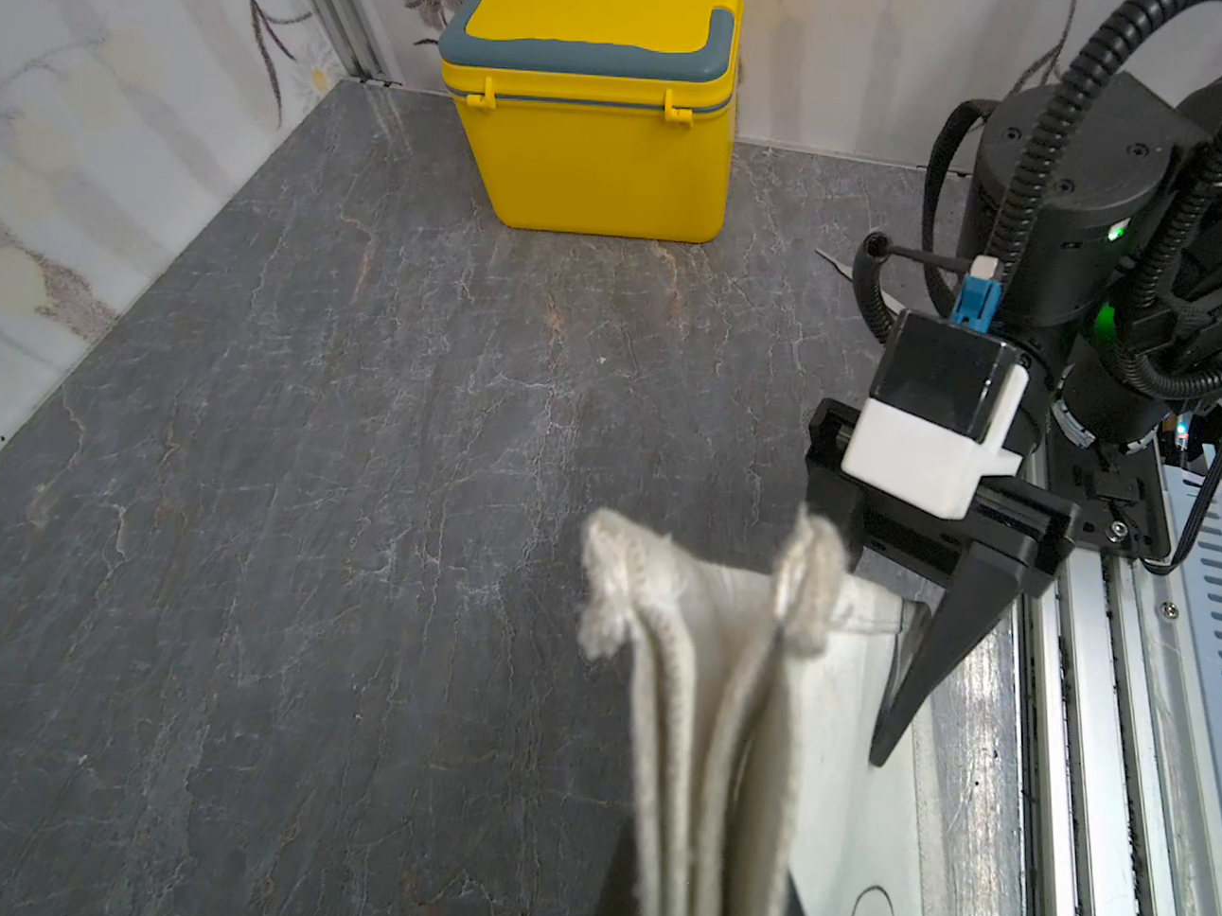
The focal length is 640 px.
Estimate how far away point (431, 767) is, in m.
0.344
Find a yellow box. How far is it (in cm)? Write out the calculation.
Position in the image: (591, 50)
Edge pixels: (444, 82), (733, 104)
Apparent size = √((733 − 444)² + (104 − 82)²) = 290 px
True size ≈ 19.8 cm
Depth = focal length × true size / apparent size = 640 × 19.8 / 290 = 43.7 cm
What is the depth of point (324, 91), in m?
0.661
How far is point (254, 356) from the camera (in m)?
0.478
